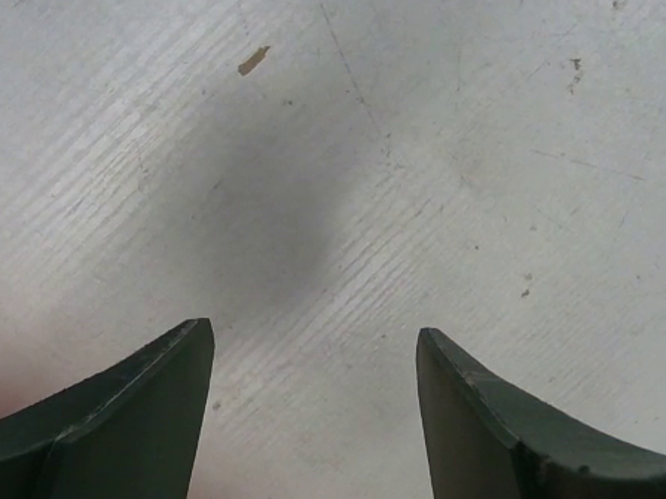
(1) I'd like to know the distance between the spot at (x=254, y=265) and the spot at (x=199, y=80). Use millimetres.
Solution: They're about 64 millimetres apart.
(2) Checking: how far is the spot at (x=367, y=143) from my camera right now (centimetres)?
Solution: It's about 20.3 centimetres away.
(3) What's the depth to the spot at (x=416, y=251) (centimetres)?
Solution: The depth is 21.5 centimetres.
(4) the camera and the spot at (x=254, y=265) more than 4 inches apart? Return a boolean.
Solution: true
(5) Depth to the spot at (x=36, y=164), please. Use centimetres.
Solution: 18.7 centimetres or so.
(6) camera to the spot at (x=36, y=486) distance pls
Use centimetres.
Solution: Depth: 6.4 centimetres.
